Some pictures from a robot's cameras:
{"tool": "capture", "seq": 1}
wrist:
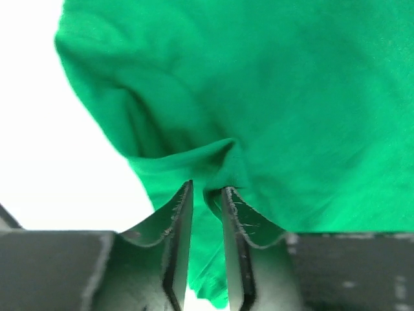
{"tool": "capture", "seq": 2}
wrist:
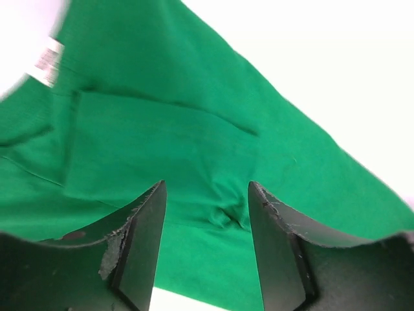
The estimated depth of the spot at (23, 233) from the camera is 19.3 cm.
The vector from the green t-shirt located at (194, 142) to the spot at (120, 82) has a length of 7.4 cm.
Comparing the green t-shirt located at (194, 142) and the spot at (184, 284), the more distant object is the spot at (184, 284).
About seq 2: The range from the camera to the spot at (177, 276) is 25.6 cm.
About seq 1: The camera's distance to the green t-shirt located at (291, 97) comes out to 14.4 cm.
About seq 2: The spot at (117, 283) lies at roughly 7.3 cm from the camera.
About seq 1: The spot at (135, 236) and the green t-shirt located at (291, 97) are 11.4 cm apart.
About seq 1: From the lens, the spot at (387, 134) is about 14.1 cm away.
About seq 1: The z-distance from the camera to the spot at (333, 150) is 14.7 cm.
